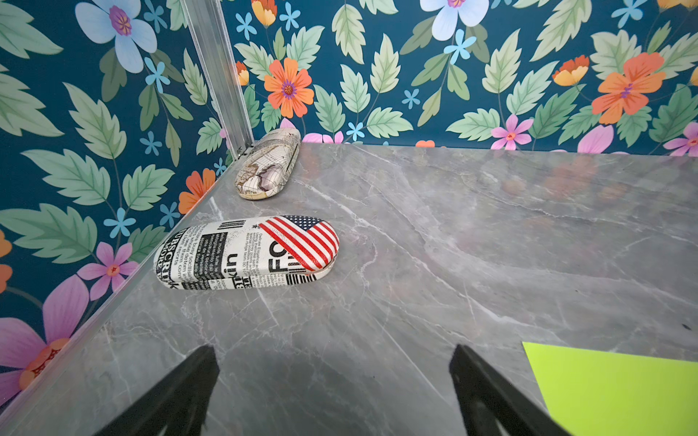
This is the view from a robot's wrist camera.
What's the left/right, up/down, in/out move that gets the jaws onto the paper at x=609, y=394, in cm? Just the number. Positive means right and up and forward.
17.9, -8.0, 3.2
